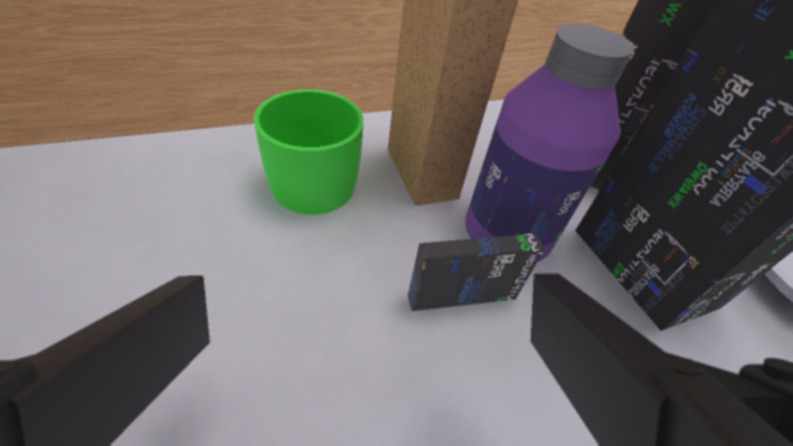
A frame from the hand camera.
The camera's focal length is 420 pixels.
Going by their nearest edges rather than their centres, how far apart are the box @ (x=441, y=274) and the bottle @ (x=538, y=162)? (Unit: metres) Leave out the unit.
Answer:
0.015
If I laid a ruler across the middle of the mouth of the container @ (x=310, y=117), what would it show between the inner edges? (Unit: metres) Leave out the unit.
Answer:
0.051
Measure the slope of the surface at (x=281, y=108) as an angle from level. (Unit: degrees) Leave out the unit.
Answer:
89
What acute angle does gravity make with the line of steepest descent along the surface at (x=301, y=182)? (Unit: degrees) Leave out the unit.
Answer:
3
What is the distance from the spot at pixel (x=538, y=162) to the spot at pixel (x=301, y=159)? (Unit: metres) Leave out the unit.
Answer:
0.110
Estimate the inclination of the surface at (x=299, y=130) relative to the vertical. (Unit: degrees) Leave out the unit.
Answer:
4
